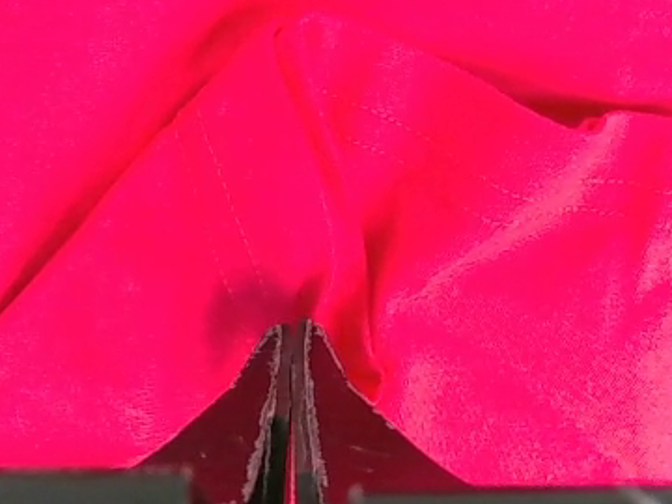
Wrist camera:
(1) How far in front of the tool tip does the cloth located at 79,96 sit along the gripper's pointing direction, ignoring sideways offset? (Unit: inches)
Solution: 1.3 inches along the approach axis.
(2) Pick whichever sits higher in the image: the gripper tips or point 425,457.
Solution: In the image, the gripper tips appear higher than point 425,457.
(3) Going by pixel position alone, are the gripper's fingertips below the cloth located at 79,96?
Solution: Yes.
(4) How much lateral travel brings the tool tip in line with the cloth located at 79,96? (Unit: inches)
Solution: Roughly 1.6 inches to the left.
